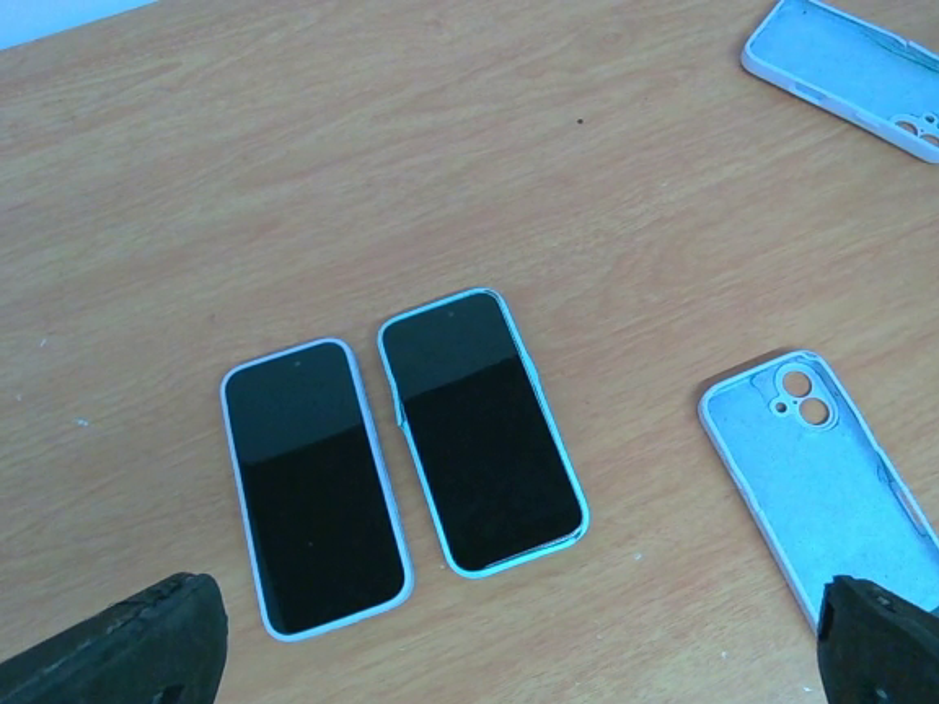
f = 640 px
Given a maximum jaw aperture of 100 millimetres, is the phone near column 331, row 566 narrow enough to be grasped between the jaws? Reply YES or NO.
YES
which way does the phone need to move to get to the pale blue case near column 832, row 504? left or right?
right
To put the phone where the soft-looking case near column 871, row 77 is, should it go right or left in the photo?
right
Direction in the image for moving the pale blue case near column 832, row 504 to the soft-looking case near column 871, row 77? Answer up or down.
up
Using the phone as the origin, is the soft-looking case near column 871, row 77 up or down along the image's vertical axis?
up
